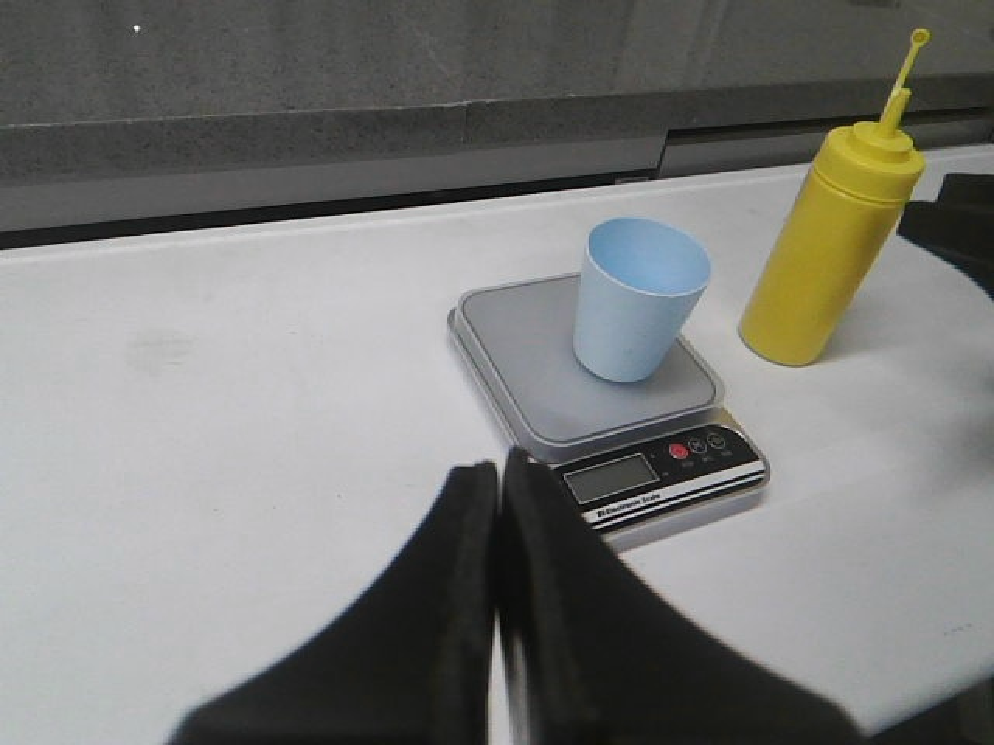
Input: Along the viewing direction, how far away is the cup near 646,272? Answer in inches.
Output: Around 18.9 inches
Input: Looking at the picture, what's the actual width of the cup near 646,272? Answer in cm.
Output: Around 6.3 centimetres
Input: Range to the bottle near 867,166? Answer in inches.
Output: Around 18.3 inches
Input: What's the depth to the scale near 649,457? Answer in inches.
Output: Around 18.1 inches
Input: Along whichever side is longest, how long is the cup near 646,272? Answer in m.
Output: Around 0.100 metres
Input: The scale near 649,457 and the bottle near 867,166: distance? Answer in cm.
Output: Around 22.0 centimetres
